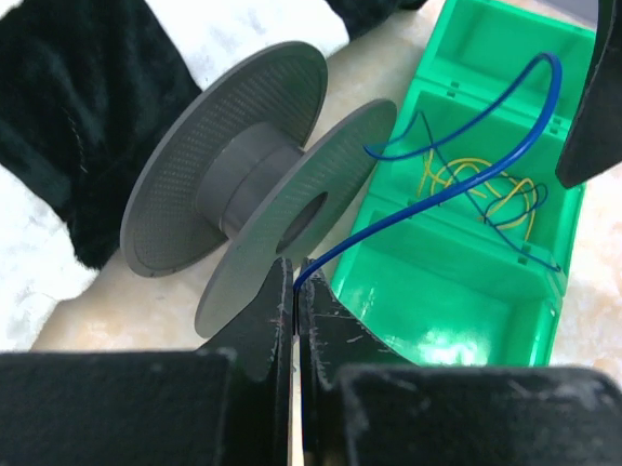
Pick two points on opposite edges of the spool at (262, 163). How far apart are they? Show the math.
True size: about 19.0 cm
Edges: (173, 273), (326, 85)
Size in the image = sqrt((326 - 173)^2 + (273 - 85)^2) = 242 px
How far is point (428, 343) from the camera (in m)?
0.389
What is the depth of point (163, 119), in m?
0.324
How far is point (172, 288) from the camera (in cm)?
40.3
